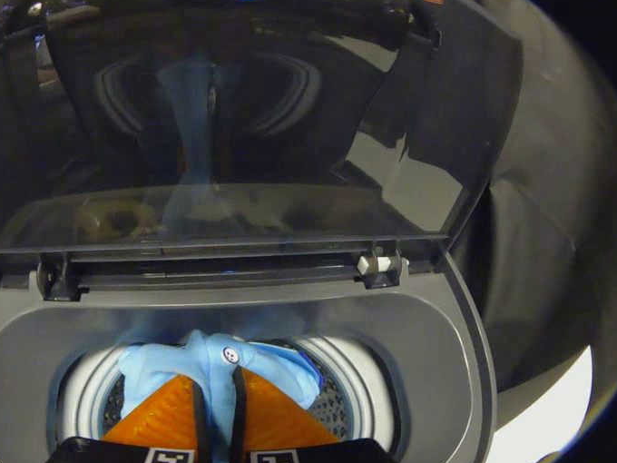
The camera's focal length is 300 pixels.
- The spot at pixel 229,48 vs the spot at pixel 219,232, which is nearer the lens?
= spot at pixel 229,48
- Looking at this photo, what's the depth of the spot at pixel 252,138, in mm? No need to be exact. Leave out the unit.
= 128
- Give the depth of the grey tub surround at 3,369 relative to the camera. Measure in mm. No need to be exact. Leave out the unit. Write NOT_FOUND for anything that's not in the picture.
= 93
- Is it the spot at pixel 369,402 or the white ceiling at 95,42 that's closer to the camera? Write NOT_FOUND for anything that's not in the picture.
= NOT_FOUND
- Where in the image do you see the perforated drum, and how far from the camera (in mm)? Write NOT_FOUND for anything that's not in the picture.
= 343,405, 200 mm
